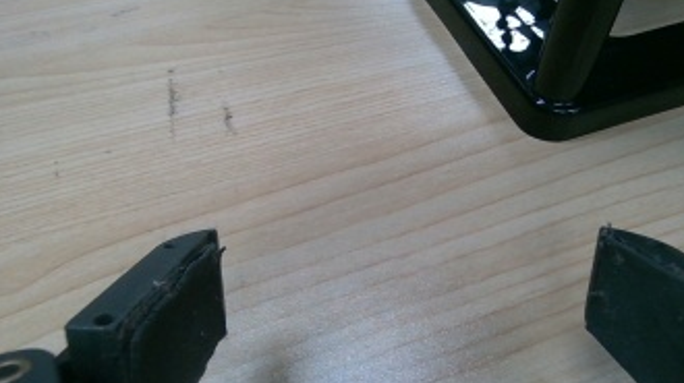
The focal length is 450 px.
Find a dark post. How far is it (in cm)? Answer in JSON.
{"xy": [566, 71], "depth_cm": 13.7}
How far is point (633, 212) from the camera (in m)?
0.14
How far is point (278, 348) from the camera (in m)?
0.12
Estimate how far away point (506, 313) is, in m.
0.12
